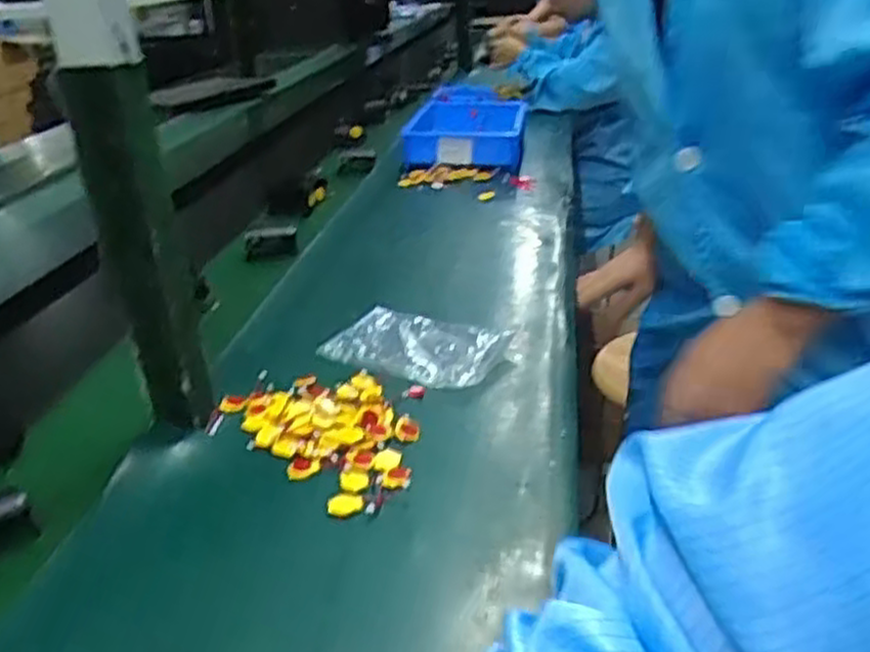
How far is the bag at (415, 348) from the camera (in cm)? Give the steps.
Opposite edges: (336, 333), (500, 365)
Physical size ≈ 16.9 cm
Size in the image = √((500 − 336)² + (365 − 333)²) = 167 px
Focal length ≈ 790 px
Depth = focal length × physical size / size in the image = 790 × 16.9 / 167 = 79.9 cm
